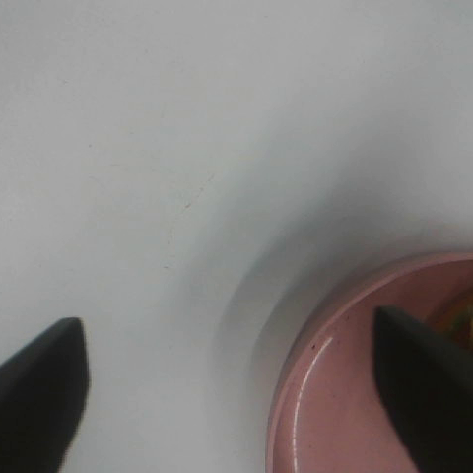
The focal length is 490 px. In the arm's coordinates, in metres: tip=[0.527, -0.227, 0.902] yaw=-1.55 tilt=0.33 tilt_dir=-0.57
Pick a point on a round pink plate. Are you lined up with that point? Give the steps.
Round pink plate: at (328, 424)
Where the gripper would land: (167, 257)
Error right in the picture: about 0.087 m
Error up in the picture: about -0.094 m
Picture right, in the arm's axes = (cos(yaw), sin(yaw)) = (cos(-1.55), sin(-1.55)) = (0.021, -1.000)
Picture up, in the arm's axes = (-sin(yaw), cos(yaw)) = (1.000, 0.021)
Move = error right * picture right + error up * picture up = 0.087 * (0.021, -1.000) + (-0.094) * (1.000, 0.021) = (-0.092, -0.089) m
New position = tip + move = (0.527, -0.227) + (-0.092, -0.089) = (0.435, -0.316) m
Length of the move = sqrt((-0.092)^2 + (-0.089)^2) = 0.128 m
Lined up (within 0.02 m)? 0.128 >= 0.02, so no
